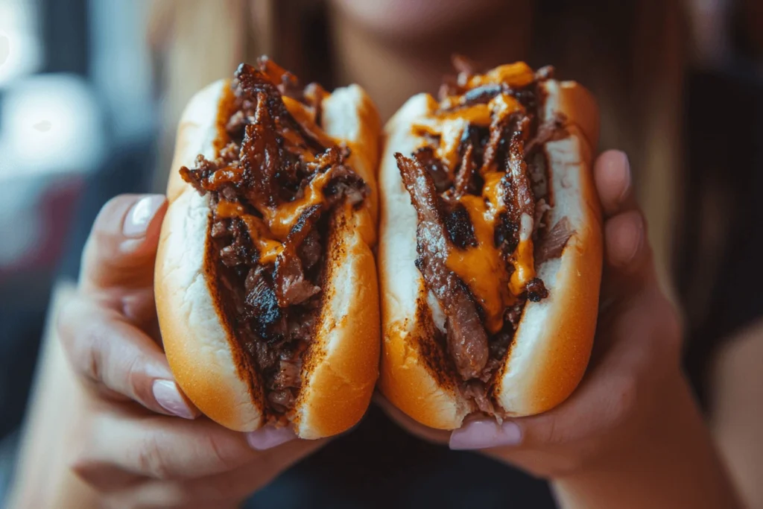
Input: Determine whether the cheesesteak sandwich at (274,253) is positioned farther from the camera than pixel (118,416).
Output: nope
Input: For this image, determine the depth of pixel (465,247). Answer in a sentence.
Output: The estimated depth of pixel (465,247) from the camera is 258 millimetres.
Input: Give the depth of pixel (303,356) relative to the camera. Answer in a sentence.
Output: The estimated depth of pixel (303,356) from the camera is 260 millimetres.
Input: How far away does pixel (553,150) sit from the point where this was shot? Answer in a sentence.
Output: The estimated depth of pixel (553,150) from the camera is 285 millimetres.
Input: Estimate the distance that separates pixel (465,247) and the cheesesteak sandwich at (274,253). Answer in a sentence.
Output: The actual distance between pixel (465,247) and the cheesesteak sandwich at (274,253) is close to 64 millimetres.
